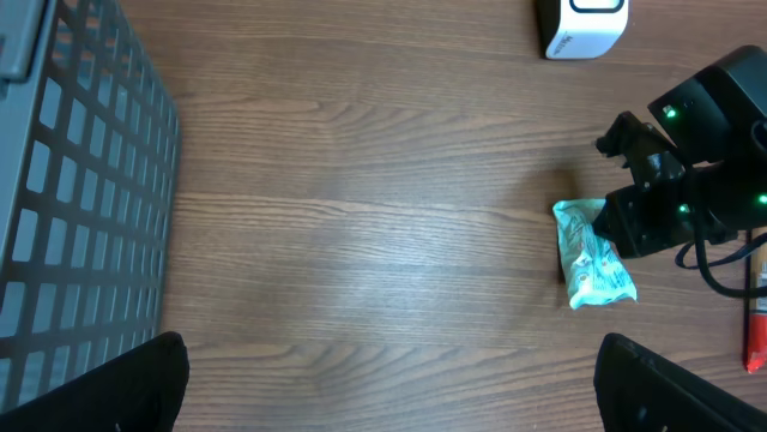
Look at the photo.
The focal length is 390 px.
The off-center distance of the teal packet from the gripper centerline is 22.9 centimeters right.
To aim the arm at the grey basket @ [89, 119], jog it 18.9 centimeters left and 2.0 centimeters up.
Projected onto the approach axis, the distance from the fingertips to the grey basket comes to 17.6 centimeters.
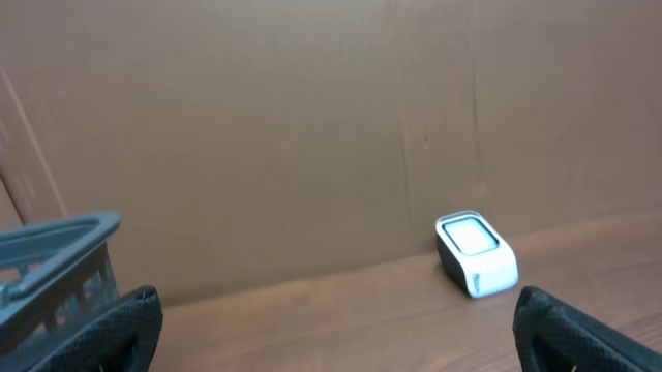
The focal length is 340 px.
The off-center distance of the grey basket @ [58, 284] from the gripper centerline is 20.5 centimeters left.
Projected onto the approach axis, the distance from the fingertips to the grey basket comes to 11.9 centimeters.
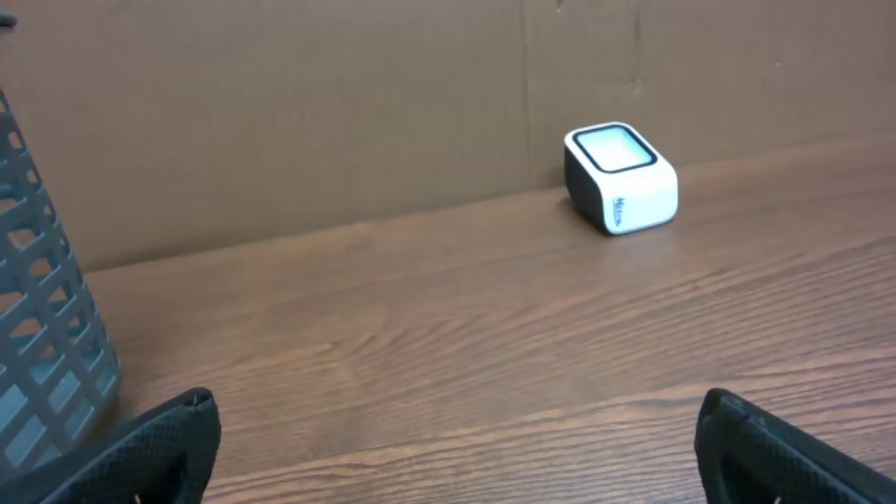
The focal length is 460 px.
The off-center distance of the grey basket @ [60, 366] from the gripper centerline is 24.5 centimeters left.
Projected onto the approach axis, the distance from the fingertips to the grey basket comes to 15.1 centimeters.
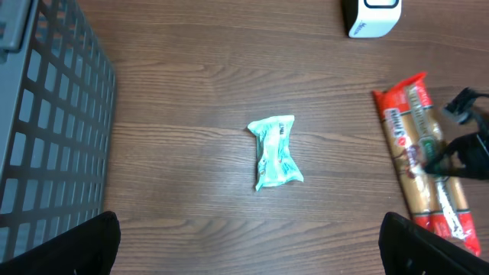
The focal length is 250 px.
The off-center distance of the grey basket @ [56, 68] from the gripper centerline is 19.5 centimeters left.
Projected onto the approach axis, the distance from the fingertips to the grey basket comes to 18.6 centimeters.
